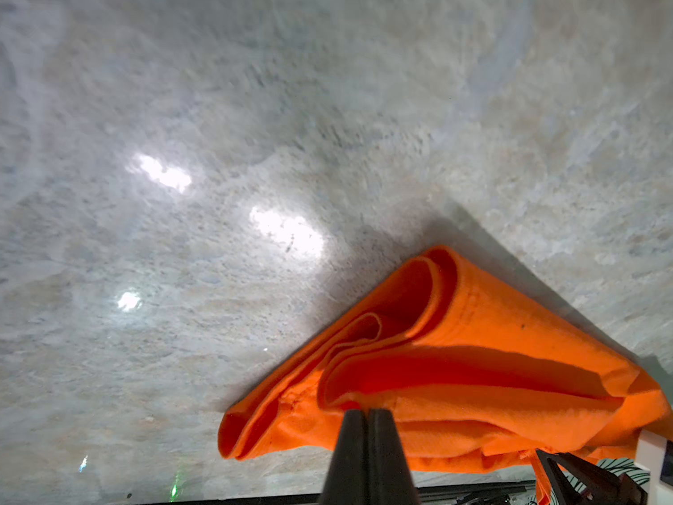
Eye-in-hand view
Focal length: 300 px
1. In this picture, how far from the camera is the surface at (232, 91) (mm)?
74mm
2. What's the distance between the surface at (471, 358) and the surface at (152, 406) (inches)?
6.3in
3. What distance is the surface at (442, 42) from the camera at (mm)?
72mm
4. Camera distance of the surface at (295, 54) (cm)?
7.1cm
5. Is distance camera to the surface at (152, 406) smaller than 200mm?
yes
